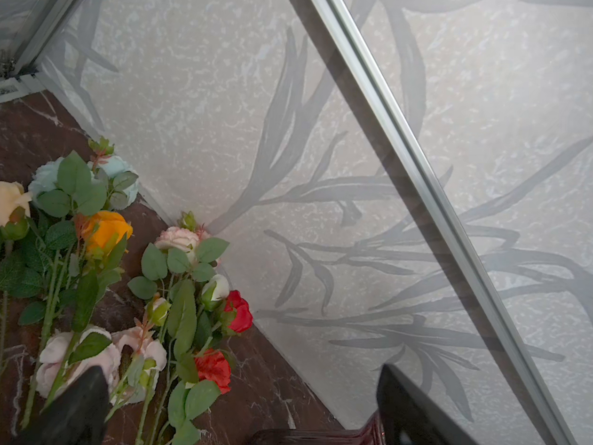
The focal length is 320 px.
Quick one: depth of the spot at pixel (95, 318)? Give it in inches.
13.8 inches.

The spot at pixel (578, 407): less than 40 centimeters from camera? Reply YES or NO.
NO.

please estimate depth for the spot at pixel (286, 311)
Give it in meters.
0.672 meters.

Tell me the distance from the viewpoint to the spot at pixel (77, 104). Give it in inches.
17.8 inches.

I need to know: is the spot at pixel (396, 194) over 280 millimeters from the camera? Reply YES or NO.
YES.

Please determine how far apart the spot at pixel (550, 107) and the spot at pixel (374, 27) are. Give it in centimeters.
24.8 centimeters.

